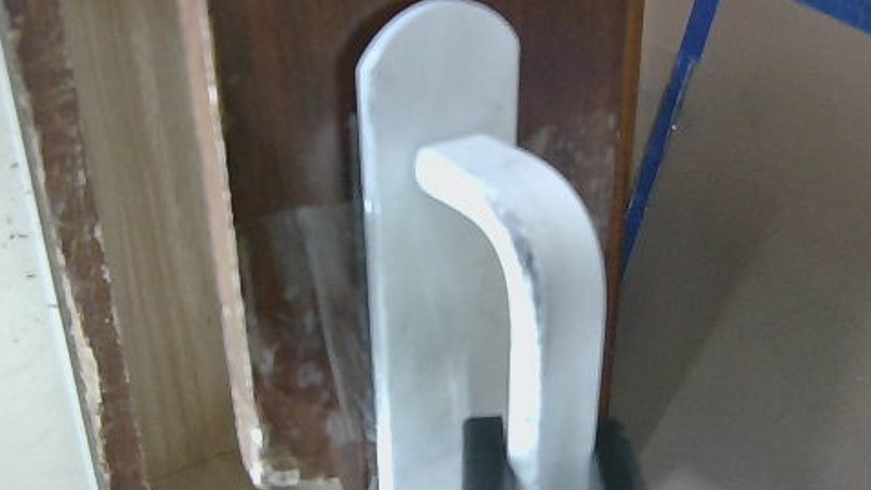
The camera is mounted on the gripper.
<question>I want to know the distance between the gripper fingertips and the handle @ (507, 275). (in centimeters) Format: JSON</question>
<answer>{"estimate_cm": 5.2}</answer>
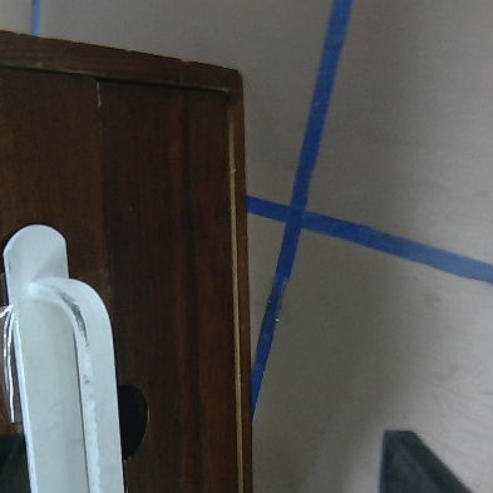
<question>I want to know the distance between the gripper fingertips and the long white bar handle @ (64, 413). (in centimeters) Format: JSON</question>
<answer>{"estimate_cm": 10.2}</answer>
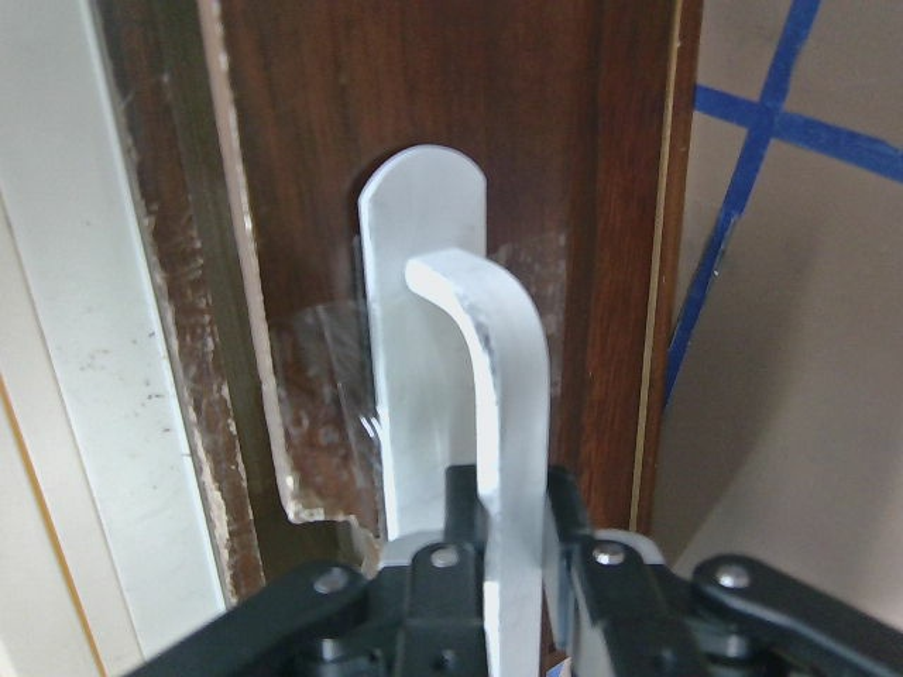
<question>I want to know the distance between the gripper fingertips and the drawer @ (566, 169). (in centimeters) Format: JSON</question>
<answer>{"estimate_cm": 10.0}</answer>
